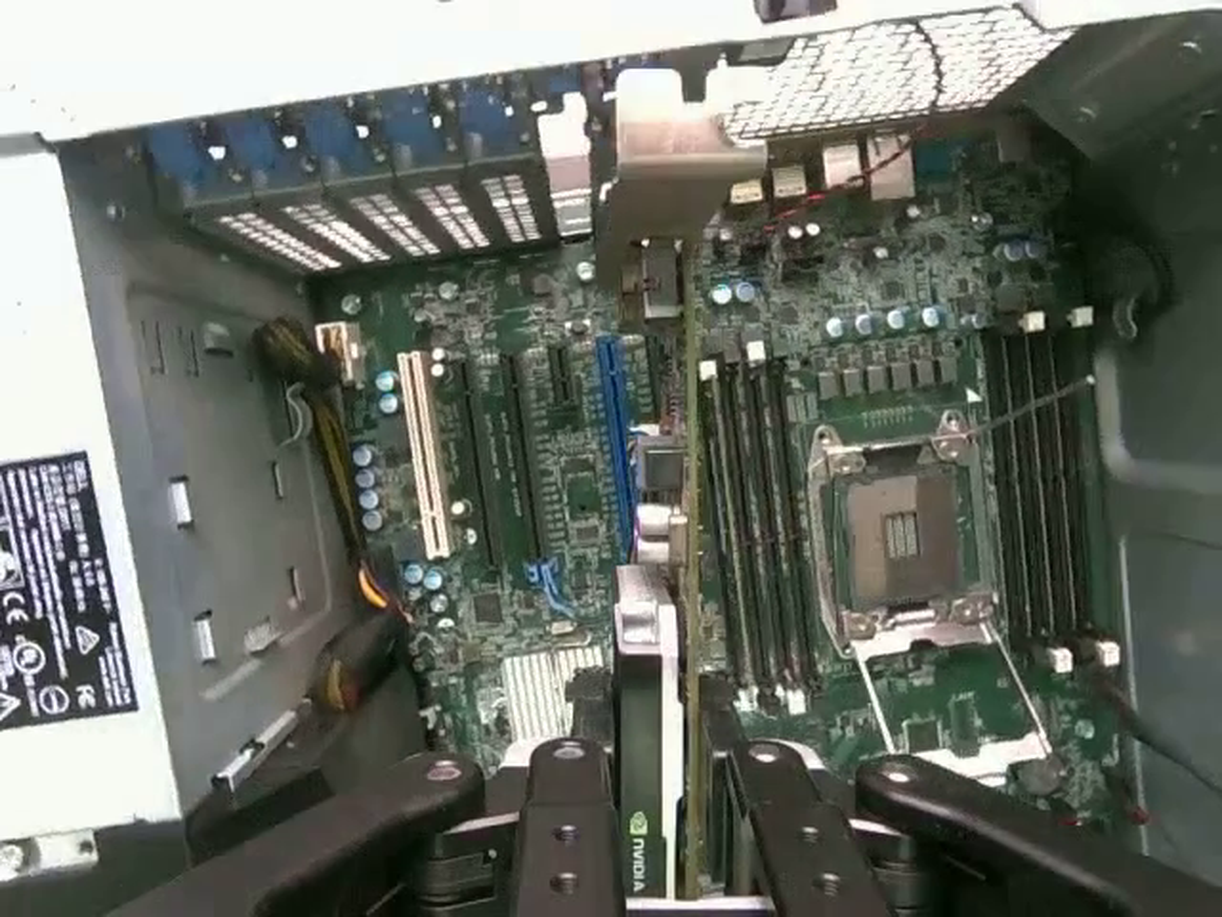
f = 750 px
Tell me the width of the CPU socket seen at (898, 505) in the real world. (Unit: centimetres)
Around 7.6 centimetres, I'd say.

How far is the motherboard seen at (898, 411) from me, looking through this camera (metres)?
That's 0.326 metres.

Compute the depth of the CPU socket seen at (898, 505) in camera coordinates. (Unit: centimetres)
That's 32.7 centimetres.

